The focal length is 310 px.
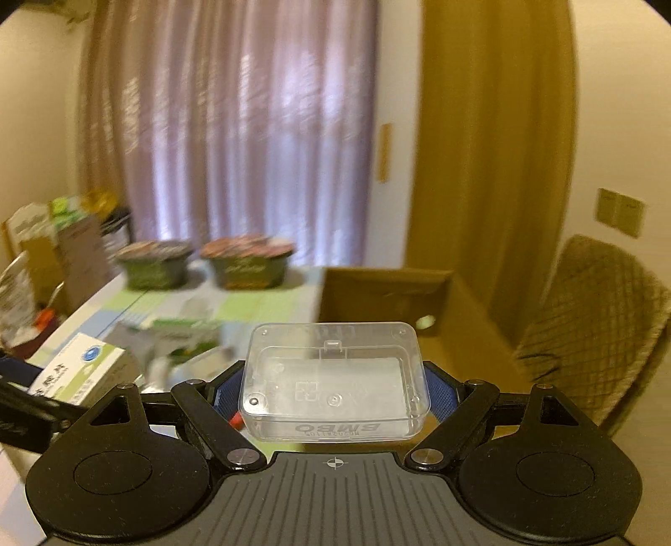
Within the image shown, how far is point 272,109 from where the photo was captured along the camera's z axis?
53.67 inches

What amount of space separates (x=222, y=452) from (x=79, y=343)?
0.198 meters

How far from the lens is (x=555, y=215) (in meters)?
0.739

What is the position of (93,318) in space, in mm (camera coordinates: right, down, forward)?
(-506, 60, 523)

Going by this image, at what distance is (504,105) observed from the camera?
0.615 meters

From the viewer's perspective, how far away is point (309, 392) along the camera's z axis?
11.0 cm

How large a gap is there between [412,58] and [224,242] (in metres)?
0.694

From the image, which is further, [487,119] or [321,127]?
[321,127]

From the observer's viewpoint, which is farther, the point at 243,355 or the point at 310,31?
the point at 310,31

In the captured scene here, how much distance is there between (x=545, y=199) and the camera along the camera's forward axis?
0.720m

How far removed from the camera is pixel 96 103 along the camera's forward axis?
1245 mm

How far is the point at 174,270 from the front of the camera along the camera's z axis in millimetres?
637

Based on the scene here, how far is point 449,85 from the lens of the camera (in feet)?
1.980

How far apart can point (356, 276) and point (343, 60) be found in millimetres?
1328

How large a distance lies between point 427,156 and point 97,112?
1915 mm

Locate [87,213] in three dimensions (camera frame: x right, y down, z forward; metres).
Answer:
(-1.151, -0.357, 1.111)

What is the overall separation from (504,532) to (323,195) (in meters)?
1.603

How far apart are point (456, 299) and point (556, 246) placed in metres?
0.610

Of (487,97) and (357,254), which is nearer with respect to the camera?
(487,97)

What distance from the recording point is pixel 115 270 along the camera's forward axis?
1.419 m

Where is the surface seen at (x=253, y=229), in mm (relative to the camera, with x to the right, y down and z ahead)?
(-419, -327, 1630)

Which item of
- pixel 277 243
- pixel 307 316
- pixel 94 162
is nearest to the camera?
pixel 307 316

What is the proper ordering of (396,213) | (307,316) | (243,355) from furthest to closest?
(396,213)
(307,316)
(243,355)
